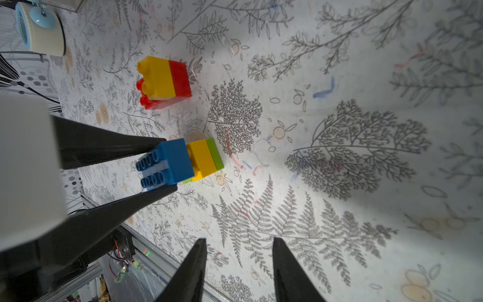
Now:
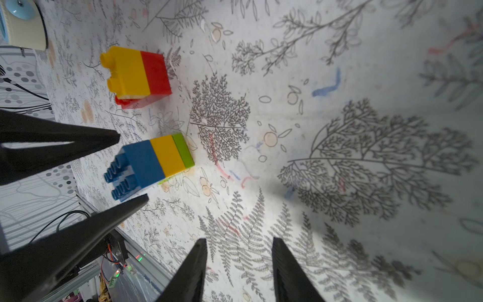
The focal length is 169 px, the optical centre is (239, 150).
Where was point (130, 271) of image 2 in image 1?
[137, 267]
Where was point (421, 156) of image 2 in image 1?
[393, 141]
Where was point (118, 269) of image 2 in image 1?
[124, 266]
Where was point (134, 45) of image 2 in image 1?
[158, 54]
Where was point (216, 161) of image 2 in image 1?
[230, 153]
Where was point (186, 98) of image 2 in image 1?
[205, 100]
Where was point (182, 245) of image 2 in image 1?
[194, 234]
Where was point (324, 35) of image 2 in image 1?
[321, 52]
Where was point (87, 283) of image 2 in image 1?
[87, 285]
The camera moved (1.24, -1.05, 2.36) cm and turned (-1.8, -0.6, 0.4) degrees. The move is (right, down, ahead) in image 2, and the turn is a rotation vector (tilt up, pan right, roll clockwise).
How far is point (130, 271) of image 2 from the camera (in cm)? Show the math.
Same point in image 1: (137, 267)
Lens distortion: small, but non-square pixels can throw off triangulation
Depth ≈ 37.9 cm
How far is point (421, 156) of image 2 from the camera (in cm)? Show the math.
Same point in image 1: (393, 141)
Lens distortion: small
Without the rotation = (393, 141) rotated by (1.8, 0.6, -0.4) degrees = (397, 134)
Parallax in x = 397 - 421 = -24 px
Pixels from centre = 397 - 239 = 158 px
Depth = (focal length * move right - pixels from centre * move ahead) / parallax = (169 * 1.24 - 158 * 2.36) / (-24) = (209.56 - 372.88) / (-24) = -163.32 / (-24) = 6.8 cm
